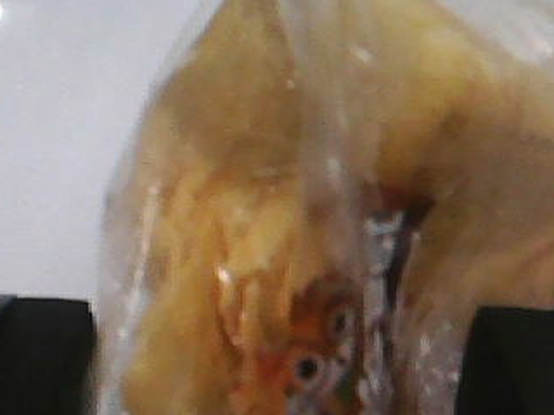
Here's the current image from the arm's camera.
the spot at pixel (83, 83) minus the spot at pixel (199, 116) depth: 285 mm
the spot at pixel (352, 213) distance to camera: 98 mm
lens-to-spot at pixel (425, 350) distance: 113 mm
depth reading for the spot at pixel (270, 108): 101 mm
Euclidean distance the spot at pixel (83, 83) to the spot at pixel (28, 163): 46 mm
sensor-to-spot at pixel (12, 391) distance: 94 mm
